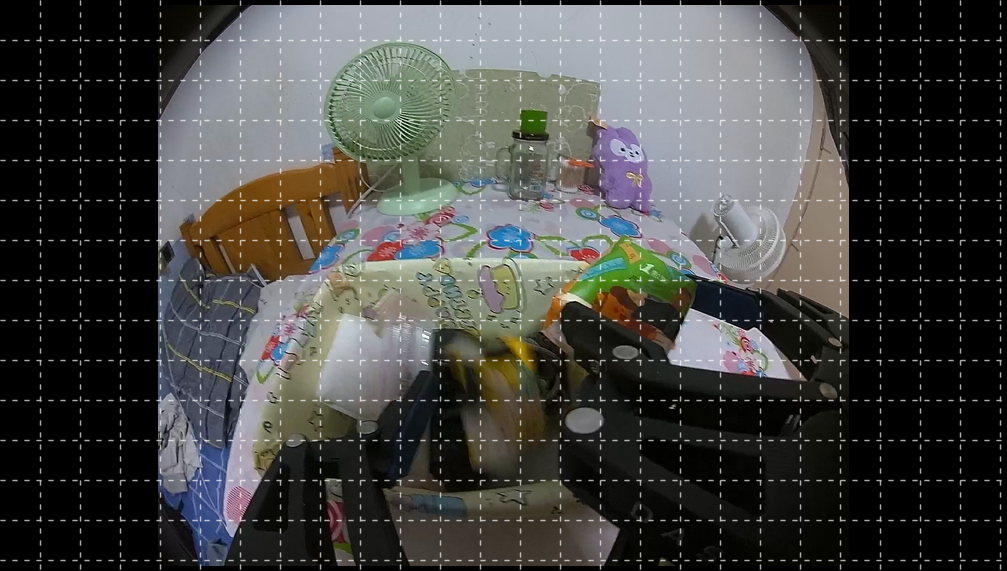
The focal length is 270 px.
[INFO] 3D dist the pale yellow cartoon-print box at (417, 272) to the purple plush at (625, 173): 0.512m
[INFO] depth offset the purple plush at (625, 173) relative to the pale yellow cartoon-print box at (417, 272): 0.302m
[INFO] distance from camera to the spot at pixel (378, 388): 0.138m
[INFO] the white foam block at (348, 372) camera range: 0.143m
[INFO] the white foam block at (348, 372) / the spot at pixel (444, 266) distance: 0.097m
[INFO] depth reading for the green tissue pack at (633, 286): 0.114m
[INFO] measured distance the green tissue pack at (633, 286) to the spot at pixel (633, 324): 0.022m
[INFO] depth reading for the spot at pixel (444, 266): 0.180m
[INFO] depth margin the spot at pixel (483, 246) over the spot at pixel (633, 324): 0.272m
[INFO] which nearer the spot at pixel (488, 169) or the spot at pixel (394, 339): The spot at pixel (394, 339)
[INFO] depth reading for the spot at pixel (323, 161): 0.475m
